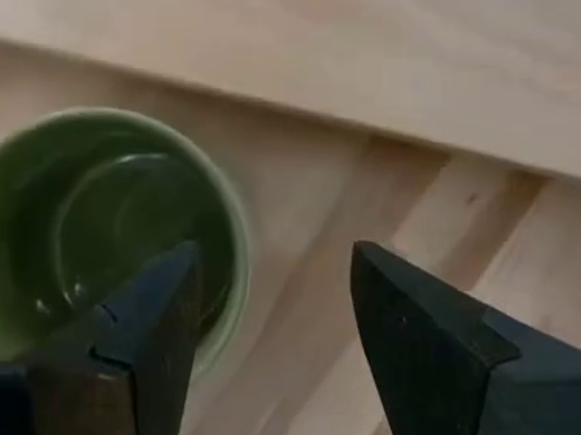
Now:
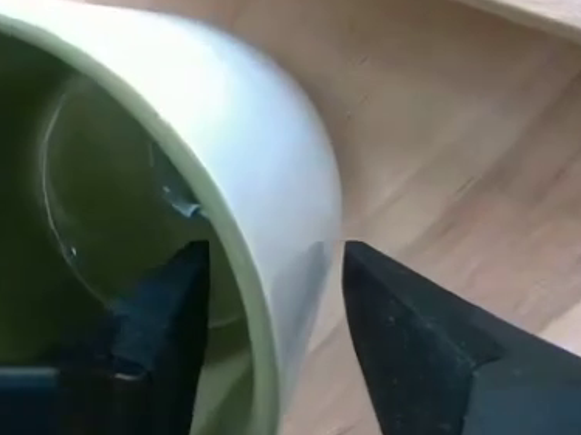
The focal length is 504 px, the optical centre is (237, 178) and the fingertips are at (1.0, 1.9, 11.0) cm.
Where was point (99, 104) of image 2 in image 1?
[101, 183]
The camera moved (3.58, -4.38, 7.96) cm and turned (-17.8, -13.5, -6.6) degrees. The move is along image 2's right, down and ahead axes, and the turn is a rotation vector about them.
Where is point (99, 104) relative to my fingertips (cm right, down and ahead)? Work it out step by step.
Same point in image 1: (101, 183)
Lens distortion: small
Without the rotation = (101, 183) rotated by (17.8, 13.5, 6.6) degrees = (230, 15)
Parallax in x = 230 - 99 = 131 px
Pixels from centre = 230 - 237 = -7 px
Depth = (focal length * move right - pixels from centre * move ahead) / parallax = (504 * 3.58 - (-7) * 7.96) / 131 = (1804.32 - (-55.72)) / 131 = 1860.04 / 131 = 14.2 cm
Right of the camera = (x - centre x) * depth / focal length = (99 - 237) * 14.2 / 504 = -3.9 cm
Down from the camera = (y - centre y) * depth / focal length = (104 - 178) * 14.2 / 504 = -2.1 cm
From the fingertips = (right, down, depth) - fingertips = (-3.9, -2.1, 14.2) - (1.0, 1.9, 11.0) = (-4.9, -4.0, 3.2) cm
Is that point where the fingertips would close? no
